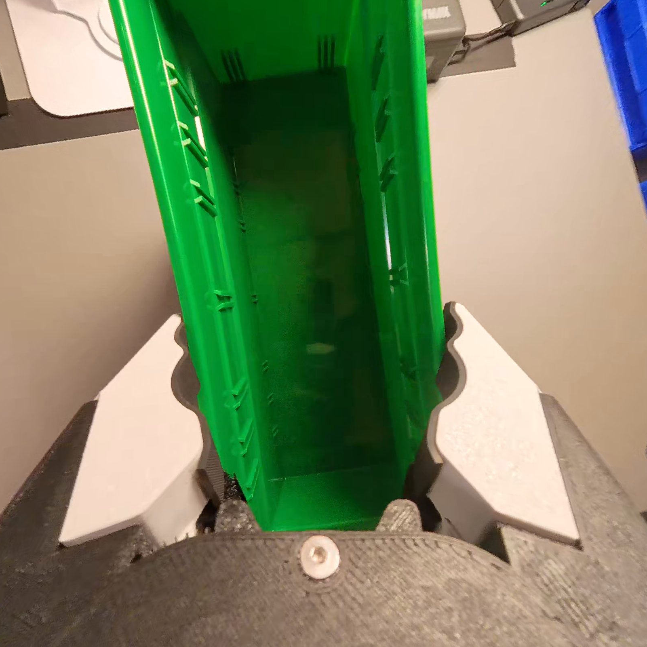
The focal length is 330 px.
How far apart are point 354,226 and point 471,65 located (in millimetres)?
361

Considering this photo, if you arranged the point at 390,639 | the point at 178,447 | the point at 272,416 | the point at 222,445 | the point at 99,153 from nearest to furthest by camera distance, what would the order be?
the point at 390,639 < the point at 178,447 < the point at 222,445 < the point at 272,416 < the point at 99,153

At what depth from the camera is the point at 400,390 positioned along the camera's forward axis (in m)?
0.173

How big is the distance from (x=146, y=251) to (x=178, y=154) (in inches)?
9.55

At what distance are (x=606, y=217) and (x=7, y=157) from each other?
67.5 centimetres

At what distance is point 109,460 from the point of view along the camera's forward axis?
0.067 metres

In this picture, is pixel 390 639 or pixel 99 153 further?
pixel 99 153

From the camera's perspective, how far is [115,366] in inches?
12.69

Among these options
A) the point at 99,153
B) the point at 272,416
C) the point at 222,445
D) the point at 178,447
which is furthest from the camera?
the point at 99,153

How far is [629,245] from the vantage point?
0.423 metres

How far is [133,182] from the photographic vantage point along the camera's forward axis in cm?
34.1

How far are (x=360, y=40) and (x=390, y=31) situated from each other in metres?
0.043

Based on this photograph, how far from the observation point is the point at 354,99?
195 millimetres

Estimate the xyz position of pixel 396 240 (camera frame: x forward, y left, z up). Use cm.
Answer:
(15.1, -3.3, 3.7)

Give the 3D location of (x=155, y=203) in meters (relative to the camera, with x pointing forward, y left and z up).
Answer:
(0.342, 0.176, 0.123)

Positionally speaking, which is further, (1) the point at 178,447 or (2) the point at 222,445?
(2) the point at 222,445

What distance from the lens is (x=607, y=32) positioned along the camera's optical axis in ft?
1.609

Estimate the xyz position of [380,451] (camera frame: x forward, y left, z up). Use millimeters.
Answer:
(215, -37, -86)

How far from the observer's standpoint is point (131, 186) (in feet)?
1.116

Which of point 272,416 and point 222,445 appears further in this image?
point 272,416

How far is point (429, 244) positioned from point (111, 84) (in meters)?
0.400

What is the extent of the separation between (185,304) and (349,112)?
0.159 m

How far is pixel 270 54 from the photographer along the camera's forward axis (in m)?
0.188
